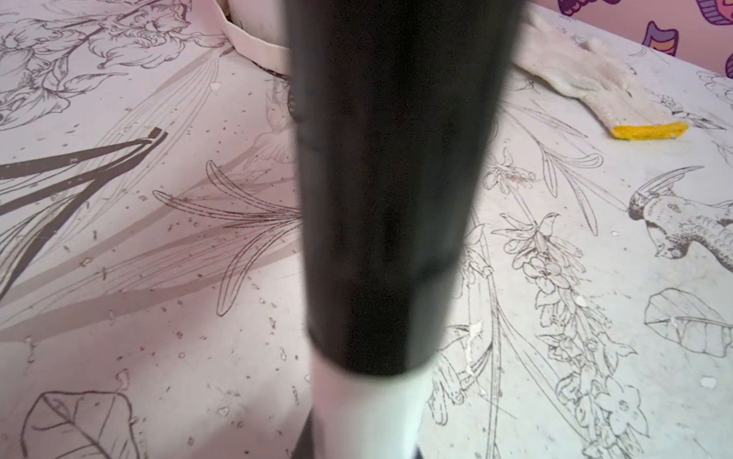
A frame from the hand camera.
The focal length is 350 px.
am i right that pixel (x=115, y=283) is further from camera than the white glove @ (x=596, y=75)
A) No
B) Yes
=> A) No
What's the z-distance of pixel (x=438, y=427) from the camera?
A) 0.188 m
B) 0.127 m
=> B) 0.127 m
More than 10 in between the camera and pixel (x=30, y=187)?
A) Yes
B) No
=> B) No
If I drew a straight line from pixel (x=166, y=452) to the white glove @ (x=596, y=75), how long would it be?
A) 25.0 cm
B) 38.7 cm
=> B) 38.7 cm
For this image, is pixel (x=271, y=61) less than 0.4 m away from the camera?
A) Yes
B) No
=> A) Yes
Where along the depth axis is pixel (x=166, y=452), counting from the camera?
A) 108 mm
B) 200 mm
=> A) 108 mm
